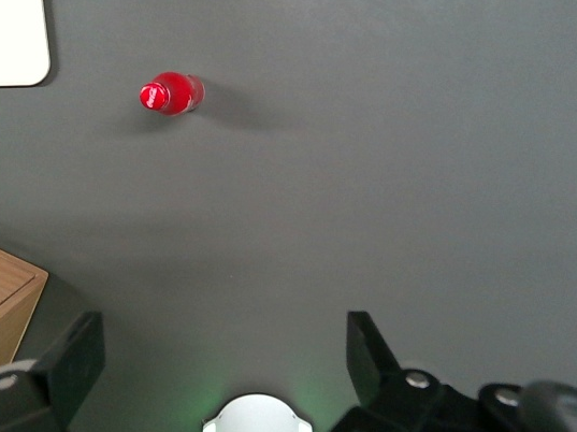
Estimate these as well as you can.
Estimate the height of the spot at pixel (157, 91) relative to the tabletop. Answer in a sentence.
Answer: Relative to the tabletop, the height of the spot at pixel (157, 91) is 7.0 in.
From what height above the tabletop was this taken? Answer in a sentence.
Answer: The lens's height over the tabletop is 24.3 in.
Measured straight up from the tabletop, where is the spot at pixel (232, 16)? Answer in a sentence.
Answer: Measured up from the tabletop, the spot at pixel (232, 16) is at 0.0 in.
